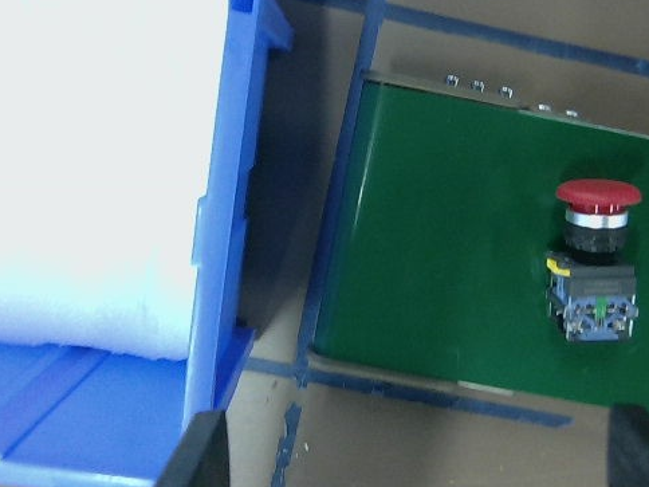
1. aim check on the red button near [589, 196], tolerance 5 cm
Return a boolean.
False
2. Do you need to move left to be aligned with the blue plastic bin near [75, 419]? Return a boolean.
True
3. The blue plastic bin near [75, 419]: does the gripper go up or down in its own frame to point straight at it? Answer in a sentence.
In the end effector's frame, the vertical direction toward the blue plastic bin near [75, 419] is down.
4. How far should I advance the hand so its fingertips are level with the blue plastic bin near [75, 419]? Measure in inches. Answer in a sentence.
Measured along the approach axis, the fingertips are short of the blue plastic bin near [75, 419] by 5.5 in.
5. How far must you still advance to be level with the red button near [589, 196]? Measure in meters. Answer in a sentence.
Moving straight along its axis, the tool tip reaches the level of the red button near [589, 196] after 0.153 m.
